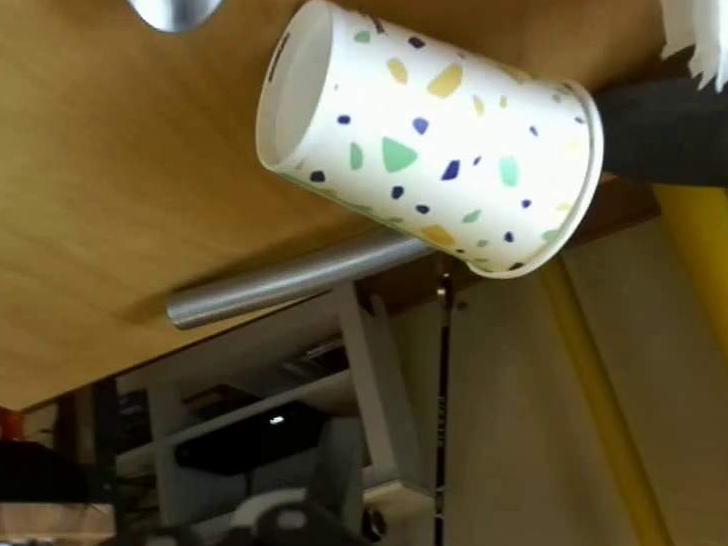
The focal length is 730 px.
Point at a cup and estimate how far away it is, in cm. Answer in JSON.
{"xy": [503, 144], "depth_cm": 24.9}
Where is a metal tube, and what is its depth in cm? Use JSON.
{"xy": [214, 301], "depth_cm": 39.7}
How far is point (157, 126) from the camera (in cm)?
29.6
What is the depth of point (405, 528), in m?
1.830
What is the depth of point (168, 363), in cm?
187.8
